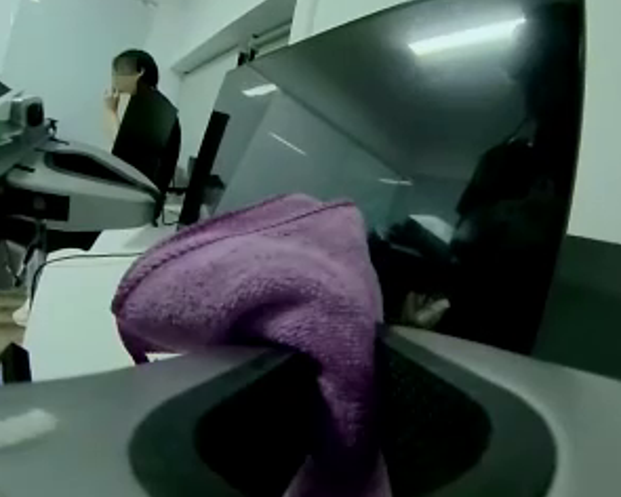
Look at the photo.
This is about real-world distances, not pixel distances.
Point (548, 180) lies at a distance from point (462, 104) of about 0.079 m.
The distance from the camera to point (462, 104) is 0.184 m.
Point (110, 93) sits 1.330 m from the camera.
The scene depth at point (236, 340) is 0.108 m.
